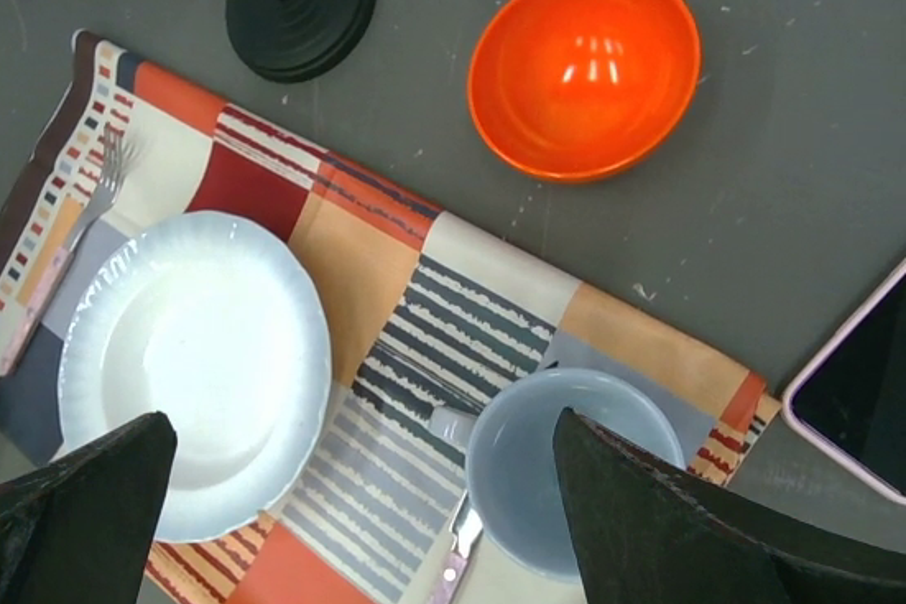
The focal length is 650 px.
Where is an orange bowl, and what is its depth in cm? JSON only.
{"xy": [582, 78], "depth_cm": 34.6}
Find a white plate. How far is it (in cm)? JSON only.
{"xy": [199, 325], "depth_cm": 43.9}
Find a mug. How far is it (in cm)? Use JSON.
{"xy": [505, 443], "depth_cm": 28.9}
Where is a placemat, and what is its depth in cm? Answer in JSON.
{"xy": [443, 315], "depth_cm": 38.5}
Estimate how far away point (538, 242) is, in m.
0.375
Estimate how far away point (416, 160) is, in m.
0.411
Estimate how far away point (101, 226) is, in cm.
49.8
